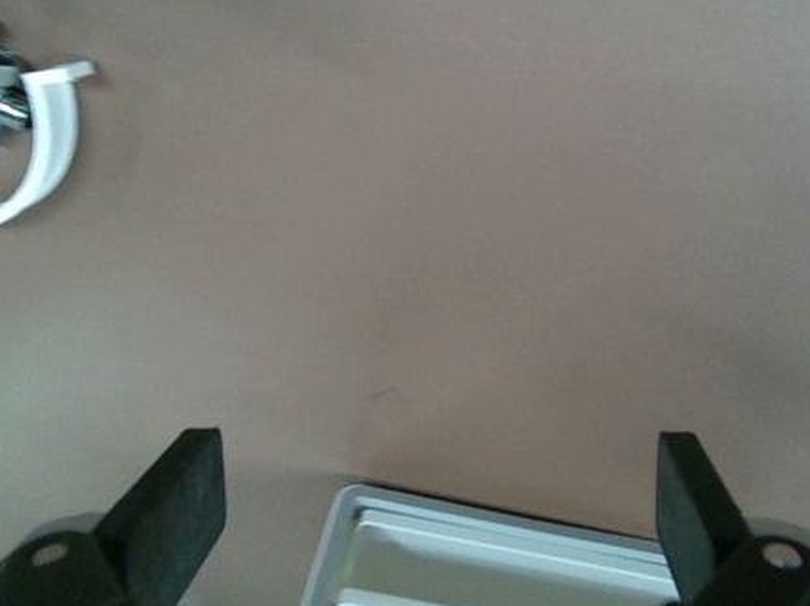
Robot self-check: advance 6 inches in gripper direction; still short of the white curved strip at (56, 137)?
Yep.
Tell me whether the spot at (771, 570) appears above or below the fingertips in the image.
Below.
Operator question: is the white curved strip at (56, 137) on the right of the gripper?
Nope.
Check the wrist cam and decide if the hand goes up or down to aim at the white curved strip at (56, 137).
up
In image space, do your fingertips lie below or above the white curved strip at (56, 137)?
Below.
